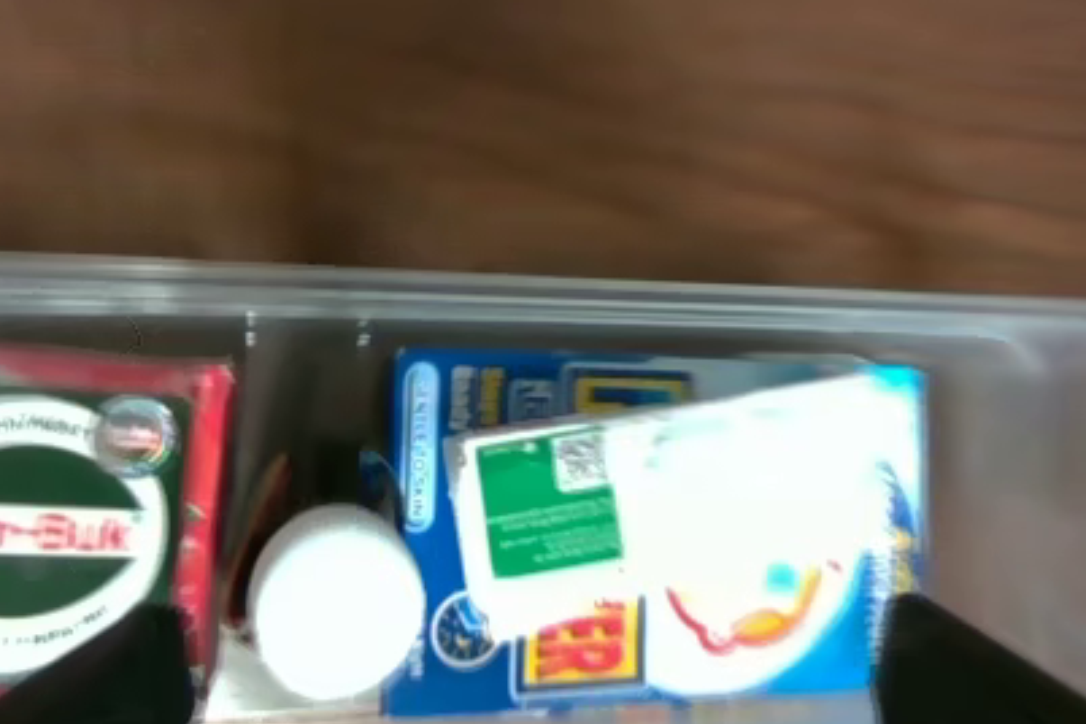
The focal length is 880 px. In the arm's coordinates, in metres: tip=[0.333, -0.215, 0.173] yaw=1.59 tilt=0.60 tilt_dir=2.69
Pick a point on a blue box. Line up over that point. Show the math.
Blue box: pixel (430, 430)
Spot straight below the gripper: (400, 546)
Error right in the image ~ 0.022 m
Error up in the image ~ 0.018 m
Image right, in the arm's axes = (cos(yaw), sin(yaw)) = (cos(1.59), sin(1.59)) = (-0.019, 1.000)
Image up, in the arm's axes = (-sin(yaw), cos(yaw)) = (-1.000, -0.019)
Move = error right * image right + error up * image up = 0.022 * (-0.019, 1.000) + 0.018 * (-1.000, -0.019) = (-0.018, 0.022) m
New position = tip + move = (0.333, -0.215) + (-0.018, 0.022) = (0.315, -0.193) m
Length of the move = sqrt((-0.018)**2 + 0.022**2) = 0.028 m
Lined up to begin with (within 0.02 m)? 0.028 >= 0.02, so no
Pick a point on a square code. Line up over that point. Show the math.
Square code: pixel (579, 460)
Spot straight below the gripper: (400, 546)
Error right in the image ~ 0.054 m
Error up in the image ~ 0.011 m
Image right, in the arm's axes = (cos(yaw), sin(yaw)) = (cos(1.59), sin(1.59)) = (-0.019, 1.000)
Image up, in the arm's axes = (-sin(yaw), cos(yaw)) = (-1.000, -0.019)
Move = error right * image right + error up * image up = 0.054 * (-0.019, 1.000) + 0.011 * (-1.000, -0.019) = (-0.012, 0.054) m
New position = tip + move = (0.333, -0.215) + (-0.012, 0.054) = (0.321, -0.161) m
Length of the move = sqrt((-0.012)**2 + 0.054**2) = 0.055 m
Lined up to begin with (within 0.02 m)? 0.055 >= 0.02, so no
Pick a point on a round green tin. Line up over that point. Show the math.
Round green tin: pixel (14, 533)
Spot straight below the gripper: (400, 546)
Error right in the image ~ -0.072 m
Error up in the image ~ -0.003 m
Image right, in the arm's axes = (cos(yaw), sin(yaw)) = (cos(1.59), sin(1.59)) = (-0.019, 1.000)
Image up, in the arm's axes = (-sin(yaw), cos(yaw)) = (-1.000, -0.019)
Move = error right * image right + error up * image up = -0.072 * (-0.019, 1.000) + (-0.003) * (-1.000, -0.019) = (0.004, -0.072) m
New position = tip + move = (0.333, -0.215) + (0.004, -0.072) = (0.337, -0.287) m
Length of the move = sqrt(0.004**2 + (-0.072)**2) = 0.072 m
Lined up to begin with (within 0.02 m)? 0.072 >= 0.02, so no
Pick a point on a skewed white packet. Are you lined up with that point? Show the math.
Skewed white packet: pixel (728, 495)
Spot straight below the gripper: (400, 546)
Error right in the image ~ 0.095 m
Error up in the image ~ 0.001 m
Image right, in the arm's axes = (cos(yaw), sin(yaw)) = (cos(1.59), sin(1.59)) = (-0.019, 1.000)
Image up, in the arm's axes = (-sin(yaw), cos(yaw)) = (-1.000, -0.019)
Move = error right * image right + error up * image up = 0.095 * (-0.019, 1.000) + 0.001 * (-1.000, -0.019) = (-0.003, 0.095) m
New position = tip + move = (0.333, -0.215) + (-0.003, 0.095) = (0.330, -0.120) m
Length of the move = sqrt((-0.003)**2 + 0.095**2) = 0.095 m
Lined up (within 0.02 m)? 0.095 >= 0.02, so no
